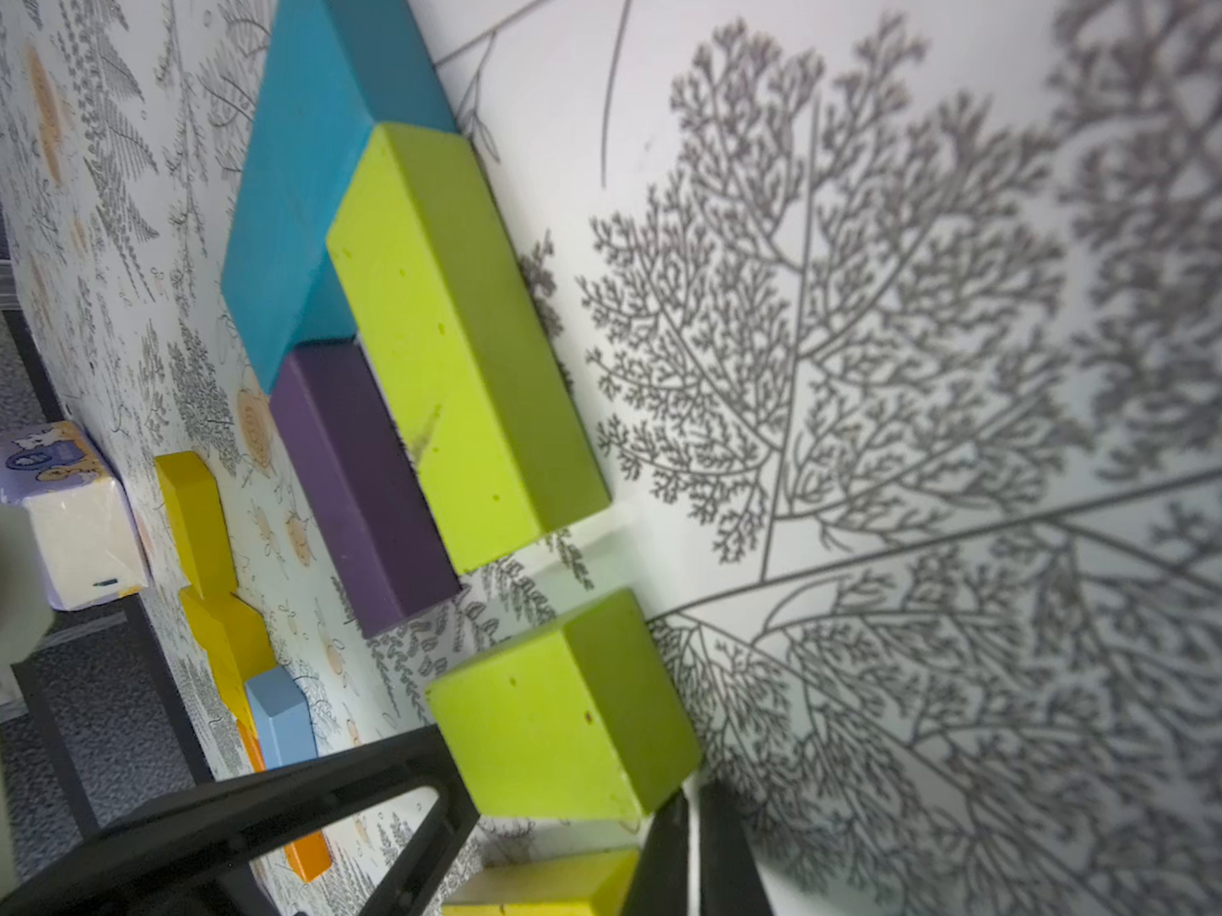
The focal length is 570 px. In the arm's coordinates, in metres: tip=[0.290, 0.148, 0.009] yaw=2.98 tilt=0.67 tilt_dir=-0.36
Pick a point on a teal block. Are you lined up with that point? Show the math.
Teal block: at (350, 75)
Going straight down, the gripper lands at: (703, 801)
Error right in the picture ≈ -0.053 m
Error up in the picture ≈ 0.105 m
Picture right, in the arm's axes = (cos(yaw), sin(yaw)) = (cos(2.98), sin(2.98)) = (-0.987, 0.161)
Picture up, in the arm's axes = (-sin(yaw), cos(yaw)) = (-0.161, -0.987)
Move = error right · picture right + error up · picture up = -0.053 · (-0.987, 0.161) + 0.105 · (-0.161, -0.987) = (0.035, -0.112) m
Target = tip + move = (0.290, 0.148) + (0.035, -0.112) = (0.325, 0.036) m
Distance to move = √(0.035² + (-0.112)²) = 0.117 m
Lined up (within 0.02 m)? 0.117 ≥ 0.02, so no
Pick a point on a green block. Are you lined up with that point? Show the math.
Green block: at (451, 332)
Going straight down, the gripper lands at: (703, 801)
Error right in the picture ≈ -0.034 m
Error up in the picture ≈ 0.072 m
Picture right, in the arm's axes = (cos(yaw), sin(yaw)) = (cos(2.98), sin(2.98)) = (-0.987, 0.161)
Picture up, in the arm's axes = (-sin(yaw), cos(yaw)) = (-0.161, -0.987)
Move = error right · picture right + error up · picture up = -0.034 · (-0.987, 0.161) + 0.072 · (-0.161, -0.987) = (0.022, -0.077) m
Target = tip + move = (0.290, 0.148) + (0.022, -0.077) = (0.312, 0.071) m
Distance to move = √(0.022² + (-0.077)²) = 0.080 m
Lined up (within 0.02 m)? 0.080 ≥ 0.02, so no
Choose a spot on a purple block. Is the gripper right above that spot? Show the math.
Purple block: at (333, 420)
Going straight down, the gripper lands at: (703, 801)
Error right in the picture ≈ -0.092 m
Error up in the picture ≈ 0.052 m
Picture right, in the arm's axes = (cos(yaw), sin(yaw)) = (cos(2.98), sin(2.98)) = (-0.987, 0.161)
Picture up, in the arm's axes = (-sin(yaw), cos(yaw)) = (-0.161, -0.987)
Move = error right · picture right + error up · picture up = -0.092 · (-0.987, 0.161) + 0.052 · (-0.161, -0.987) = (0.082, -0.066) m
Target = tip + move = (0.290, 0.148) + (0.082, -0.066) = (0.372, 0.082) m
Distance to move = √(0.082² + (-0.066)²) = 0.105 m
Lined up (within 0.02 m)? 0.105 ≥ 0.02, so no
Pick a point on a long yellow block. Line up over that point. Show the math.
Long yellow block: at (181, 469)
Going straight down, the gripper lands at: (703, 801)
Error right in the picture ≈ -0.284 m
Error up in the picture ≈ 0.002 m
Picture right, in the arm's axes = (cos(yaw), sin(yaw)) = (cos(2.98), sin(2.98)) = (-0.987, 0.161)
Picture up, in the arm's axes = (-sin(yaw), cos(yaw)) = (-0.161, -0.987)
Move = error right · picture right + error up · picture up = -0.284 · (-0.987, 0.161) + 0.002 · (-0.161, -0.987) = (0.280, -0.048) m
Target = tip + move = (0.290, 0.148) + (0.280, -0.048) = (0.570, 0.100) m
Distance to move = √(0.280² + (-0.048)²) = 0.284 m
Lined up before the move (within 0.02 m)? 0.284 ≥ 0.02, so no
